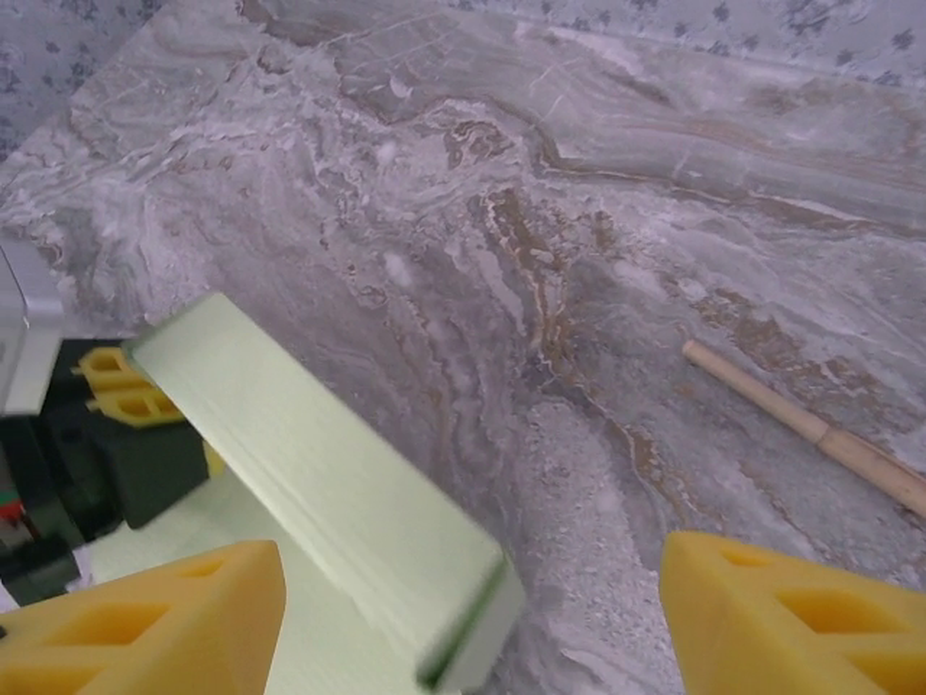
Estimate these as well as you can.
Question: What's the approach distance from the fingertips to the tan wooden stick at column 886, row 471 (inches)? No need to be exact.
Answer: Still 6 in.

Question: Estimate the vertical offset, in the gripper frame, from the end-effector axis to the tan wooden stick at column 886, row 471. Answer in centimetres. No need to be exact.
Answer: The gripper should go 9 cm down.

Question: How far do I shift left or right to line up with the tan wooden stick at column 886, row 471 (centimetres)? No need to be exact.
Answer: 20 cm to the right, more or less.

